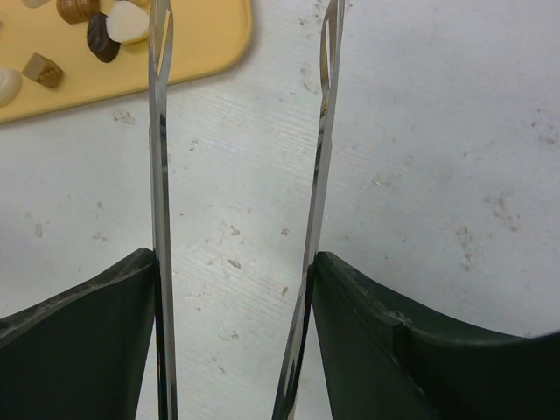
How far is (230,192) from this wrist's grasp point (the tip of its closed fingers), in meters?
0.141

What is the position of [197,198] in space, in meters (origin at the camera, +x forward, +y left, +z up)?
(0.287, 0.064, 0.009)

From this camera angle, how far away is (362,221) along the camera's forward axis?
27.3 centimetres

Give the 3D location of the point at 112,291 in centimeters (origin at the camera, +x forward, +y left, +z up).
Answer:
(9.3, 4.3, -2.1)

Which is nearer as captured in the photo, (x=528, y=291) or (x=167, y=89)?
(x=528, y=291)

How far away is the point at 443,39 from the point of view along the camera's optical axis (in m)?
0.266

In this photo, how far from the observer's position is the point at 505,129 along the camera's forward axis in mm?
261

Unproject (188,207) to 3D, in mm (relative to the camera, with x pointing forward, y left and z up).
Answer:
(288, 71, 2)

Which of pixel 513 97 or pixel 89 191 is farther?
pixel 89 191

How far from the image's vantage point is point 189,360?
288 mm

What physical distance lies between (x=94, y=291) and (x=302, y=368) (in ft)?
0.720

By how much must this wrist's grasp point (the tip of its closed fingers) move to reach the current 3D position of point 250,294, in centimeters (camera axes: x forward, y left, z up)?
(13.4, 0.4, -4.5)

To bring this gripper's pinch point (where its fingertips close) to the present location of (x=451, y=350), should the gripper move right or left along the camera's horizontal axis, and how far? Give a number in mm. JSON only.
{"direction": "right", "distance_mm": 41}

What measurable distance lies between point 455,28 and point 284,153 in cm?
14.0

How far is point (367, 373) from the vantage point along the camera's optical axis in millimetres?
85

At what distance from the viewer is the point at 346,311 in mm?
101

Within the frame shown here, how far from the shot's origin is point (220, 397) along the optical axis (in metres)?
0.286

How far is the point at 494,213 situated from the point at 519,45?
0.362ft

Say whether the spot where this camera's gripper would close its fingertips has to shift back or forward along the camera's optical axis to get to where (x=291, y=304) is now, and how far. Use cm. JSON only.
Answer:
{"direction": "forward", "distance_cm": 13.0}

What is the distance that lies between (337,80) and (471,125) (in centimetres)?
9.4

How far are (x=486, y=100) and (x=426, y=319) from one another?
230 mm

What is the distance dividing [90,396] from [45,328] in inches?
0.81

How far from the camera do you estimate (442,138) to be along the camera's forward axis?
0.266 metres

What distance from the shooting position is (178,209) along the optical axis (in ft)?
0.948

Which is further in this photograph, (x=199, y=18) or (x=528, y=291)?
(x=199, y=18)
